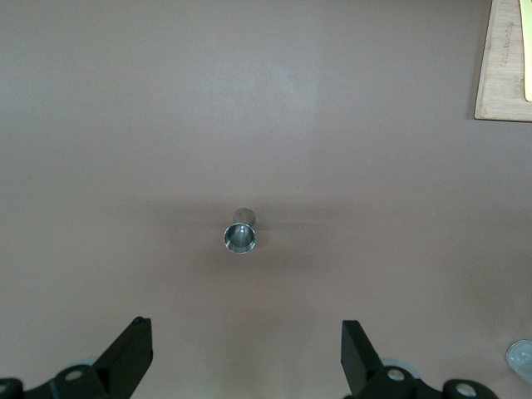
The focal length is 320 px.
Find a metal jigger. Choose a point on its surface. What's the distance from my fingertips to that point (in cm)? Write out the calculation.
Where the fingertips would meet: pixel (248, 324), depth ≈ 16.4 cm
Metal jigger: pixel (241, 238), depth ≈ 50.0 cm
Ahead = object depth - fingertip depth = 50.0 - 16.4 = 33.6 cm
Right of the fingertips ≈ -3.2 cm
Down from the fingertips ≈ -0.7 cm
Distance = sqrt(ahead^2 + right^2 + down^2) = sqrt(33.6^2 + (-3.2)^2 + (-0.7)^2) = 33.8 cm
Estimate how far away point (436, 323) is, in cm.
65.1
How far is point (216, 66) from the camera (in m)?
0.536
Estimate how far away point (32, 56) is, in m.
0.524
